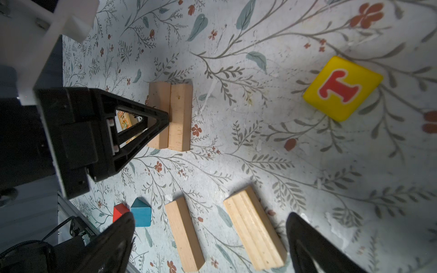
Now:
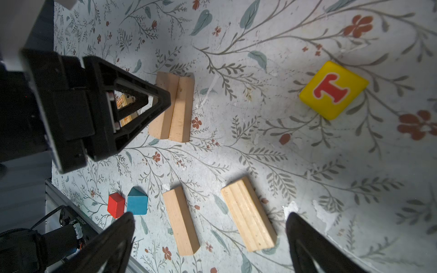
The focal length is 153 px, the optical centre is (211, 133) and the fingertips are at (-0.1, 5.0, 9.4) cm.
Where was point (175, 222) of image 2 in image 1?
[178, 236]
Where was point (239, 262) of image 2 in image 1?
out of view
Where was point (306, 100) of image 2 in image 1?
[311, 101]
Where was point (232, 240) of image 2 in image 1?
[238, 256]
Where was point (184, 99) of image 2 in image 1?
[182, 106]
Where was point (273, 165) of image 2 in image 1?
[278, 173]
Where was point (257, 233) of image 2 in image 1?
[264, 250]
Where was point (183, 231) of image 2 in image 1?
[186, 245]
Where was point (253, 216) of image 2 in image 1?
[259, 231]
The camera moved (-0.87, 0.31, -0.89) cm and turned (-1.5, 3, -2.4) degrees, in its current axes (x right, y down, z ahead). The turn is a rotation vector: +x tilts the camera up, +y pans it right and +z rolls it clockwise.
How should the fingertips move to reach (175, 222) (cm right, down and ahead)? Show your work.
Match in image 1: (178, 236)
Lens distortion: small, but non-square pixels can throw off triangulation
Depth ≈ 19.6 cm
Right of the camera ≈ -4.6 cm
Down from the camera ≈ 10.7 cm
Offset = (right, down, depth) − fingertips = (-4.6, 10.7, 19.6) − (-0.1, 5.0, 9.4) = (-4.5, 5.7, 10.2) cm
Between the fingers? no
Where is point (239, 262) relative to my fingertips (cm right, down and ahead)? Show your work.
Match in image 1: out of view, so can't triangulate
Depth ≈ 16.7 cm
Right of the camera ≈ 3.2 cm
Down from the camera ≈ 13.3 cm
Offset = (right, down, depth) − fingertips = (3.2, 13.3, 16.7) − (-0.1, 5.0, 9.4) = (3.3, 8.3, 7.3) cm
Between the fingers? no
